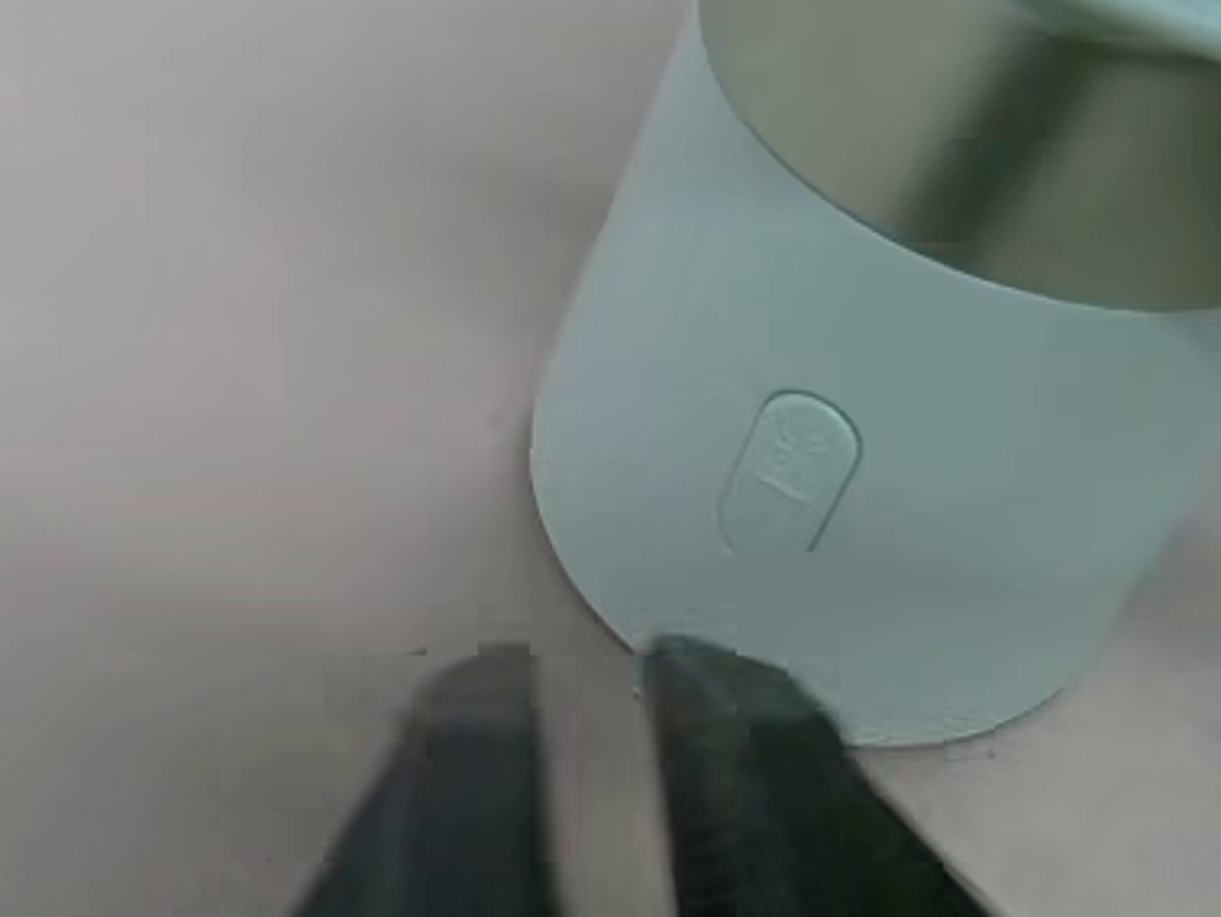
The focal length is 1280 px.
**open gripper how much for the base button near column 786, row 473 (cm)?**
Around 1.0 cm across.

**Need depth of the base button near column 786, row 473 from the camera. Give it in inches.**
The camera is 4.7 in from the base button near column 786, row 473.

